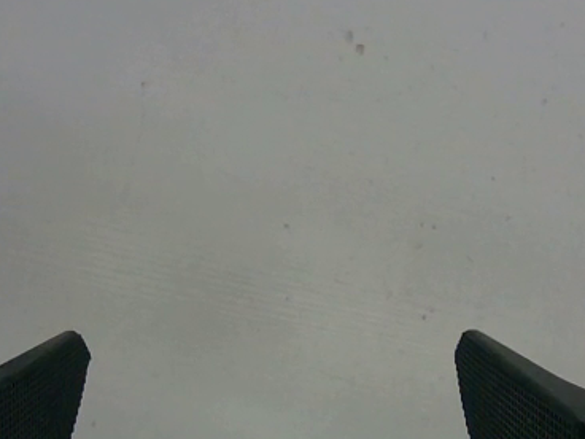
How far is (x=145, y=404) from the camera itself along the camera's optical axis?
0.342 metres

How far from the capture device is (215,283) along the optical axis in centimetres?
36.7

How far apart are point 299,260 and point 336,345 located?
2.22 inches

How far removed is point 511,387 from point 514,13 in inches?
15.83

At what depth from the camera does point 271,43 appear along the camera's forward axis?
1.362 feet

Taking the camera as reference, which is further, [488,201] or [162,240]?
[488,201]

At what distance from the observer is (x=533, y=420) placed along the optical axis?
0.326ft

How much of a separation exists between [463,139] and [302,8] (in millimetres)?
138

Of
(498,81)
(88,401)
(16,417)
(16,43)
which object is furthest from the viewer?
(498,81)

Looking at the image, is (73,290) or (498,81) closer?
(73,290)

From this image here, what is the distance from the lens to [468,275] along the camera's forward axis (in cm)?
39.2

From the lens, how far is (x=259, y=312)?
366 mm

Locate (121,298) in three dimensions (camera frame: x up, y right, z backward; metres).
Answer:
(-0.046, -0.099, -0.356)

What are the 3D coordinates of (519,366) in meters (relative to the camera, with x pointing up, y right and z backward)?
(-0.027, 0.041, -0.111)

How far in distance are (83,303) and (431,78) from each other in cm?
26.7

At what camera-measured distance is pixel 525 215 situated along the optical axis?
409 mm

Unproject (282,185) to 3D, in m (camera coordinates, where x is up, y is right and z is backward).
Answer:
(0.021, -0.006, -0.390)

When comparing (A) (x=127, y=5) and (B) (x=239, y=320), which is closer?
(B) (x=239, y=320)

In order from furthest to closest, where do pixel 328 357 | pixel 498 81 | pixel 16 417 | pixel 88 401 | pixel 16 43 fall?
pixel 498 81 → pixel 16 43 → pixel 328 357 → pixel 88 401 → pixel 16 417

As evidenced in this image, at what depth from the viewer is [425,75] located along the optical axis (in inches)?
16.77

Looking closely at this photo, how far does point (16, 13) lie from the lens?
1.296 feet

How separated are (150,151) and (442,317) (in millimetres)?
207
